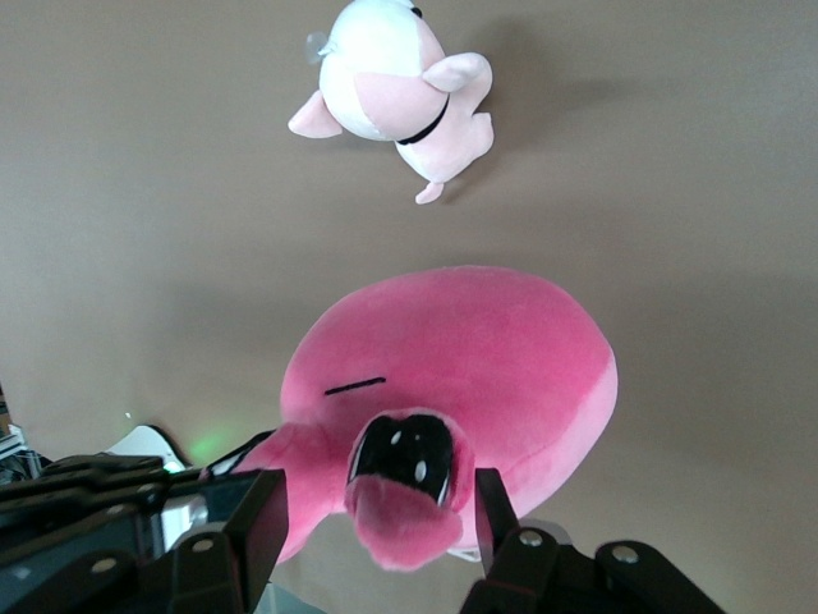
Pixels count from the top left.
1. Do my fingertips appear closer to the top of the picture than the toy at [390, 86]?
no
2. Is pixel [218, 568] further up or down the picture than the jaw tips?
down
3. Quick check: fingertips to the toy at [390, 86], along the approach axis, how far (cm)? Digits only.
23.7
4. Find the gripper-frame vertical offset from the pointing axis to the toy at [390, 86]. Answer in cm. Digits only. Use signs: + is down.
-20.4
